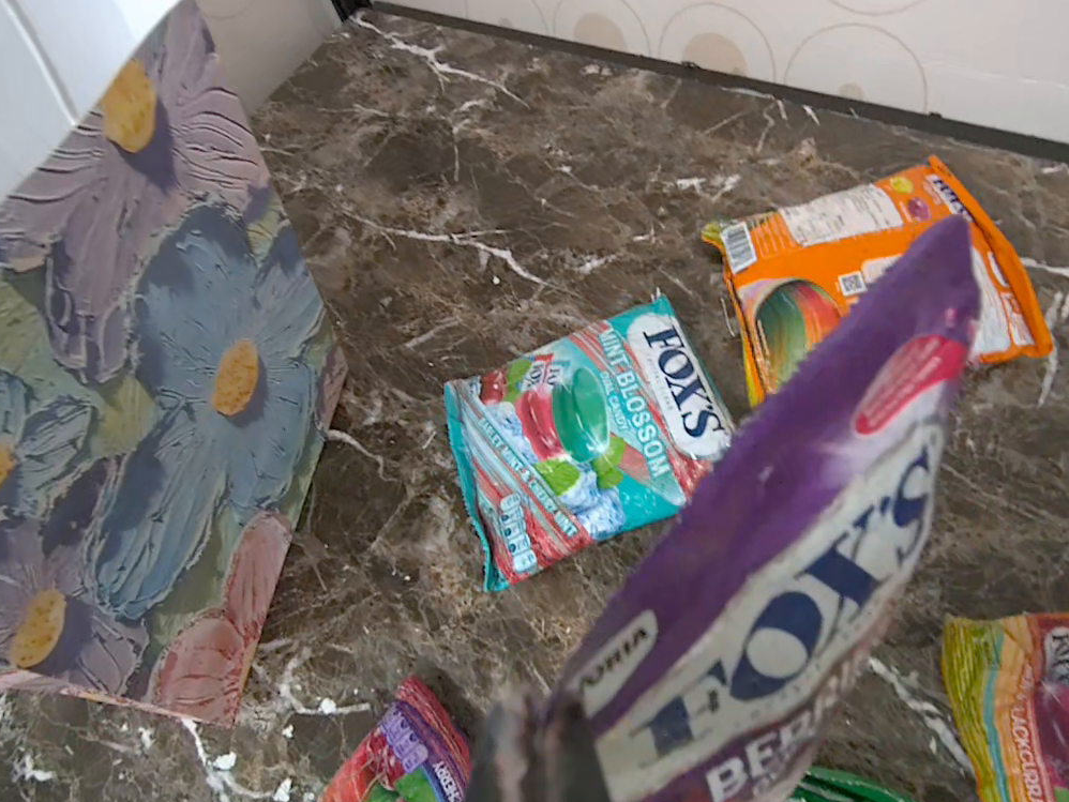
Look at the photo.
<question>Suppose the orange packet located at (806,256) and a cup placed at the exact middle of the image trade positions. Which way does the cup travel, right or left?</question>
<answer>right</answer>
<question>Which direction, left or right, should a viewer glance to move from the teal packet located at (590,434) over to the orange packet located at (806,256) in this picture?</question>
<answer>right</answer>
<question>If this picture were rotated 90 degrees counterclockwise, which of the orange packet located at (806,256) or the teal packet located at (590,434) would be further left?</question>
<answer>the orange packet</answer>
